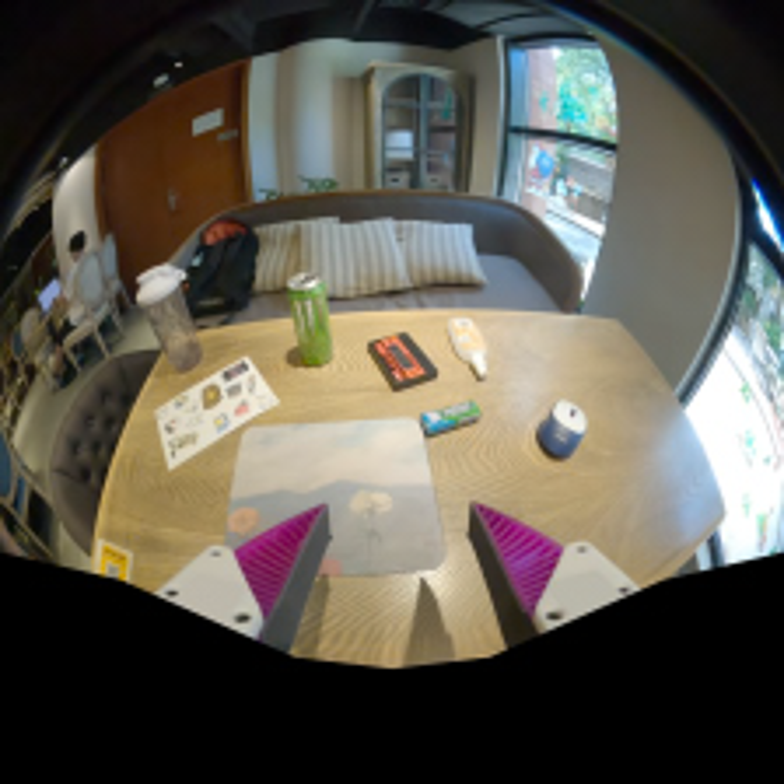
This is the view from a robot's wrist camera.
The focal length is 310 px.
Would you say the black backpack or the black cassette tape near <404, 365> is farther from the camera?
The black backpack
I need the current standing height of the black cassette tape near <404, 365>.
0.6 inches
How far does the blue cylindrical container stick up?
1.8 inches
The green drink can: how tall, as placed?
6.0 inches
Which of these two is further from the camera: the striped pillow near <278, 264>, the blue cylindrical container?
The striped pillow
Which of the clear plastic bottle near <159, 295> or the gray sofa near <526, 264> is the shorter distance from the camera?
The clear plastic bottle
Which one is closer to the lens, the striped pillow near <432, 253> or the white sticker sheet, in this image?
The white sticker sheet
